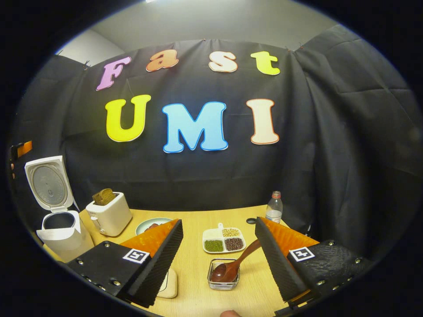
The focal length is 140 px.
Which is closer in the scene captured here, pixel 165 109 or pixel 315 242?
pixel 315 242

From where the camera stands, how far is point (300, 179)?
0.679 meters

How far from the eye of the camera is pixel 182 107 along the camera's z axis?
73.3 cm

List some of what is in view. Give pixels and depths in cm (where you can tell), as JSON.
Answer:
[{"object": "pale wood-grain desk", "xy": [195, 282]}, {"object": "boxy cream toaster", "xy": [110, 216], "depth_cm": 41.8}, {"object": "shallow pale plate", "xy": [151, 225]}, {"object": "glossy dark wooden spoon", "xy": [234, 266]}, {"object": "clear plastic bottle", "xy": [274, 208]}, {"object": "rice cooker", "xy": [60, 229]}]

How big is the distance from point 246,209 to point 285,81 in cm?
95.0

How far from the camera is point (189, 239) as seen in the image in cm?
46.5

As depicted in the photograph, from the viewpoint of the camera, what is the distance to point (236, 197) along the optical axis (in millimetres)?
769

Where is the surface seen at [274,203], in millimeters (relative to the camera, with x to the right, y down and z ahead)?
(207, 171, 417)

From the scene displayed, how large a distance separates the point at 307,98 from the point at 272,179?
25.29 inches

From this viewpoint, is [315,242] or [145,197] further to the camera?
[145,197]

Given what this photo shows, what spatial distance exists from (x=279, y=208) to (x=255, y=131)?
49.7cm

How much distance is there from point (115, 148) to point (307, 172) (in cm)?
113.2

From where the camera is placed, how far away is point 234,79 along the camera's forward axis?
2.410 feet

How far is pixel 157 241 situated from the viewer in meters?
0.089

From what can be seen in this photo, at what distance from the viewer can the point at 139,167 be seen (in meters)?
0.735

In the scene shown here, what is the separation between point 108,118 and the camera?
0.677 metres

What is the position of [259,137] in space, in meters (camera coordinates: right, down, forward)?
(0.264, -0.130, 0.747)

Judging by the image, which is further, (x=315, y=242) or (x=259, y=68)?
(x=259, y=68)
